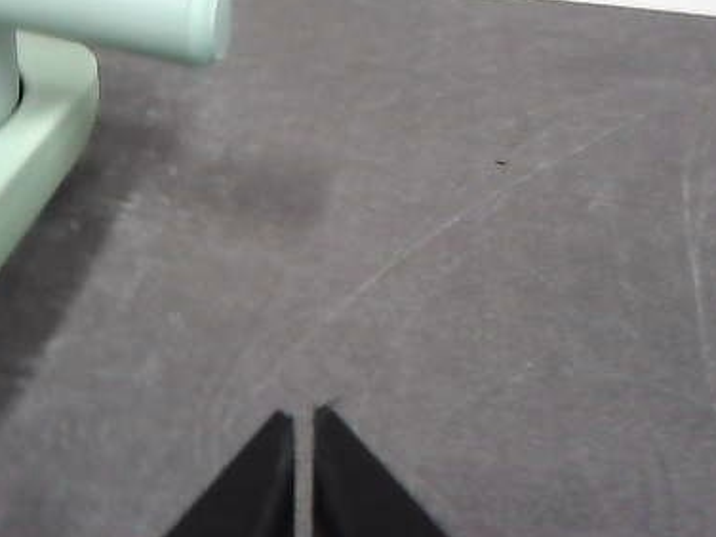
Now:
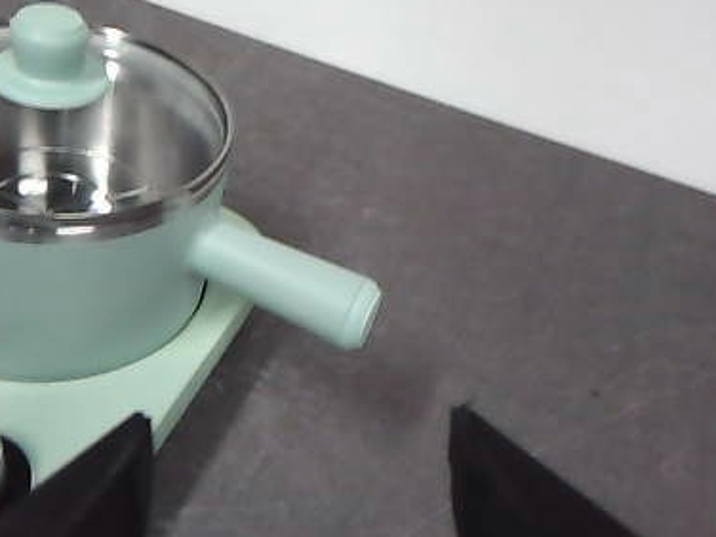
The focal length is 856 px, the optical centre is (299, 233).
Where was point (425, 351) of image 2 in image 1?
[309, 158]
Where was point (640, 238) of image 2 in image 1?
[506, 41]
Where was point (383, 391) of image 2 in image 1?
[271, 198]
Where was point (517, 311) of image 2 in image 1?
[399, 112]
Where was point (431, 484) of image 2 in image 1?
[348, 266]
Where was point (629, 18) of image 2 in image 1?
out of view
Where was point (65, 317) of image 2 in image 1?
out of view
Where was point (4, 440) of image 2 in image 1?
out of view
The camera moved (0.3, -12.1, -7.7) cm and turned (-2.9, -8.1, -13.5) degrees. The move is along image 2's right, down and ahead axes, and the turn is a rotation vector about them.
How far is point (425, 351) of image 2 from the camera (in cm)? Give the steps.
Same point in image 1: (309, 158)
Lens distortion: small
Corrected for the turn = (309, 158) rotated by (2.9, 8.1, 13.5) degrees = (453, 132)
Shift in y = 132 - 351 = -219 px
Pixels from centre = 132 - 233 = -101 px
Depth = (focal length * move down - pixels from centre * move ahead) / shift = (856 * (-12.1) - (-101) * (-7.7)) / (-219) = (-10357.6 - 777.7) / (-219) = -11135.3 / (-219) = 50.8 cm
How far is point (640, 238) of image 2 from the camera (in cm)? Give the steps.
Same point in image 1: (506, 41)
Lens distortion: small
Corrected for the turn = (506, 41) rotated by (2.9, 8.1, 13.5) degrees = (690, 57)
Shift in y = 57 - 238 = -181 px
Pixels from centre = 57 - 233 = -176 px
Depth = (focal length * move down - pixels from centre * move ahead) / shift = (856 * (-12.1) - (-176) * (-7.7)) / (-181) = (-10357.6 - 1355.2) / (-181) = -11712.8 / (-181) = 64.7 cm
